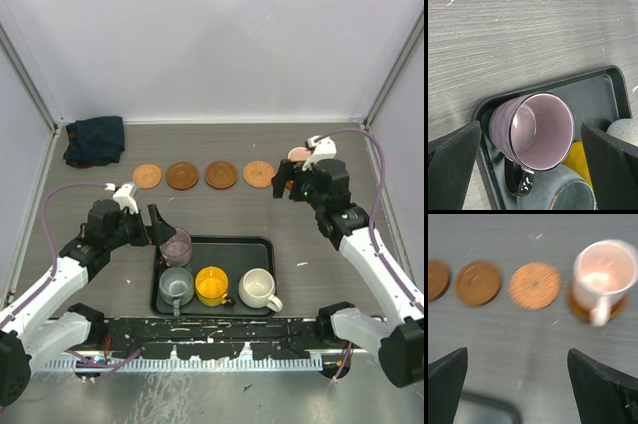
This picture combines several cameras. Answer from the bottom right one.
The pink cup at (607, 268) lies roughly 24.5 cm from the fingertips.
